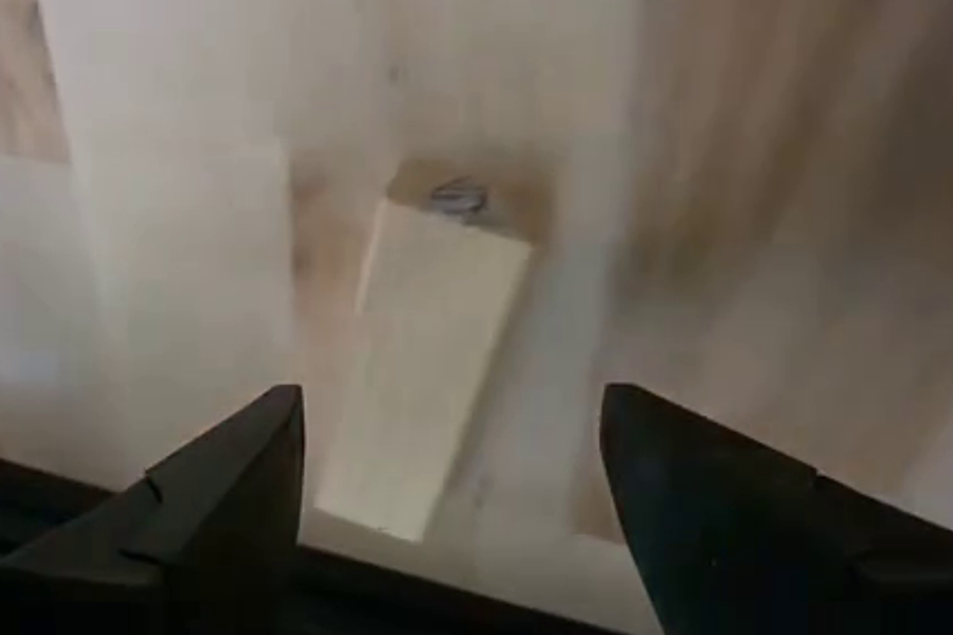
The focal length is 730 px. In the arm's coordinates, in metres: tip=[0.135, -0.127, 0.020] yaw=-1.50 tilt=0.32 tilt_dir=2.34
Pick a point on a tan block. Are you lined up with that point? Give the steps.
Tan block: pixel (423, 370)
Where the gripper would land: (468, 359)
Gap right in the picture ≈ -0.007 m
Gap up in the picture ≈ -0.003 m
Picture right, in the arm's axes = (cos(yaw), sin(yaw)) = (cos(-1.50), sin(-1.50)) = (0.071, -0.997)
Picture up, in the arm's axes = (-sin(yaw), cos(yaw)) = (0.997, 0.071)
Move = gap right × picture right + gap up × picture up = -0.007 × (0.071, -0.997) + (-0.003) × (0.997, 0.071) = (-0.003, 0.007) m
New position = tip + move = (0.135, -0.127) + (-0.003, 0.007) = (0.132, -0.120) m
Length of the move = √((-0.003)² + 0.007²) = 0.008 m
Lined up (within 0.02 m)? 0.008 < 0.02, so yes
